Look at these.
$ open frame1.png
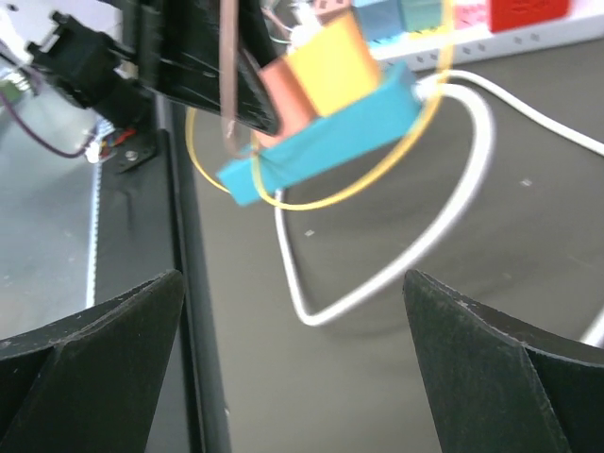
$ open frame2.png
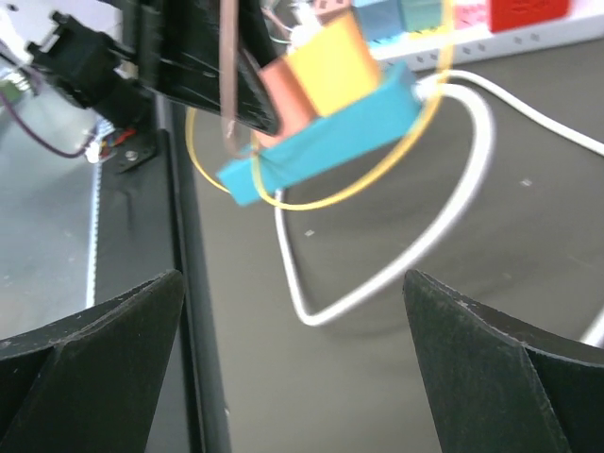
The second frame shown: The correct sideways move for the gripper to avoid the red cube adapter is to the left.
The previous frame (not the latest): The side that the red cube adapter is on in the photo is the right.
